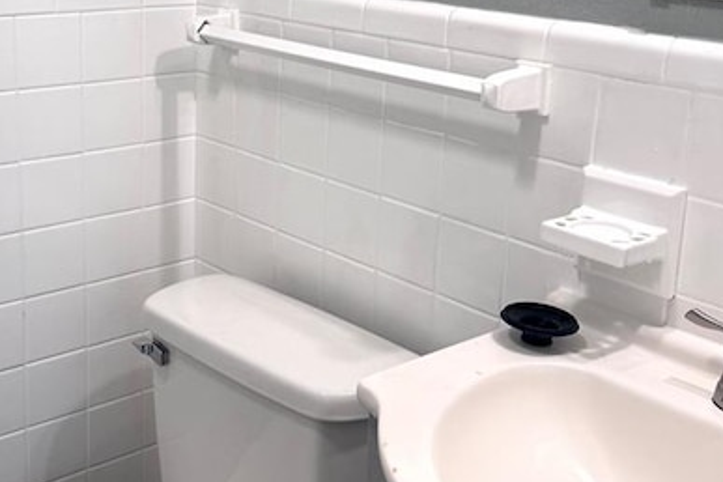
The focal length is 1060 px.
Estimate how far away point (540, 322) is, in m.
1.174
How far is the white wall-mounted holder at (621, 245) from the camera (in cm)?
116.9
